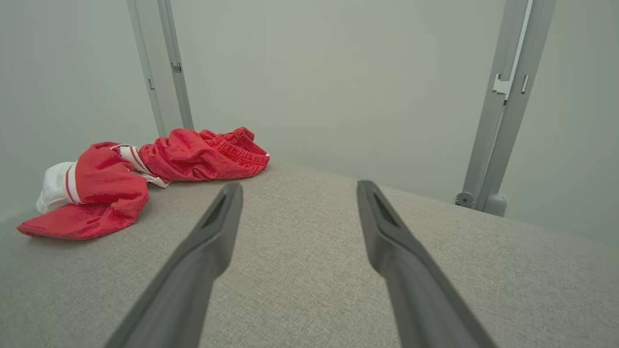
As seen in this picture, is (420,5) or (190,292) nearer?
(190,292)

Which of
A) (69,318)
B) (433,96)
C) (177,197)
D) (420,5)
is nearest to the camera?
(69,318)

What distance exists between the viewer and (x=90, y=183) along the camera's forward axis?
351mm

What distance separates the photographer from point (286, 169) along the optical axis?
0.51 m

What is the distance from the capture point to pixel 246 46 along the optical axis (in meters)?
0.83

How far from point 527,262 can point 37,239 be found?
1.870ft

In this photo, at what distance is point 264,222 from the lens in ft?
1.15

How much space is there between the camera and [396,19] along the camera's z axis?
2.022ft

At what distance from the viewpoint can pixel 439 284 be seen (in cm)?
7.0

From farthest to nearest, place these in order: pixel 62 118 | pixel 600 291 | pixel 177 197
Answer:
pixel 62 118 > pixel 177 197 > pixel 600 291

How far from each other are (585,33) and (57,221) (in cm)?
85.4

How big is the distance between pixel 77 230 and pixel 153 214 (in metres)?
0.09

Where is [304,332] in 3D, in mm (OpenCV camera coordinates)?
(-4, 124, 224)

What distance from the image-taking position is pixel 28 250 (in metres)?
0.32

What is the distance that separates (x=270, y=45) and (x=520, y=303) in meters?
0.78

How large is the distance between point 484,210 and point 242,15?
2.674ft

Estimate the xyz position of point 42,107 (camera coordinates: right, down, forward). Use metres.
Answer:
(-0.717, -0.177, 0.691)

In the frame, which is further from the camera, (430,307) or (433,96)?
(433,96)

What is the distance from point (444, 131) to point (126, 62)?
0.95 metres

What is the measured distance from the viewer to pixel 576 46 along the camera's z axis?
500mm

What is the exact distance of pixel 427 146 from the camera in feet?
2.27

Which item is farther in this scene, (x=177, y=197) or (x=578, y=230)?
(x=578, y=230)

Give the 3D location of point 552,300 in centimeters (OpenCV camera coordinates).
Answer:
(20.8, 10.9, 25.3)
